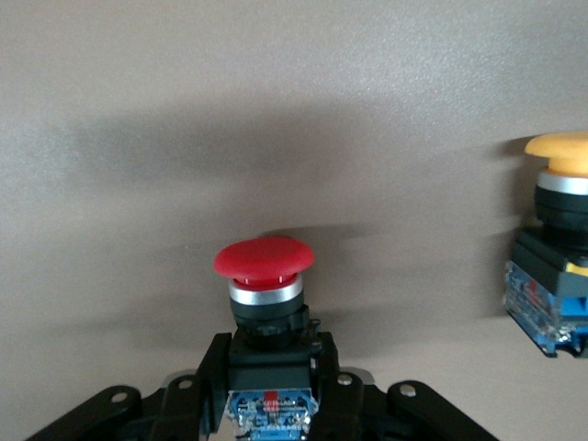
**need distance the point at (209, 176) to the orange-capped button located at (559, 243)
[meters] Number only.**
0.136

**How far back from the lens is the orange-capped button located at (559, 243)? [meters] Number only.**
0.125

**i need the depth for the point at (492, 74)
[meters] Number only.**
0.132

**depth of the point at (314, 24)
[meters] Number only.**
0.132

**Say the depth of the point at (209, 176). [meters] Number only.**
0.153

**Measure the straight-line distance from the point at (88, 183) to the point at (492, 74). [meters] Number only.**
0.173

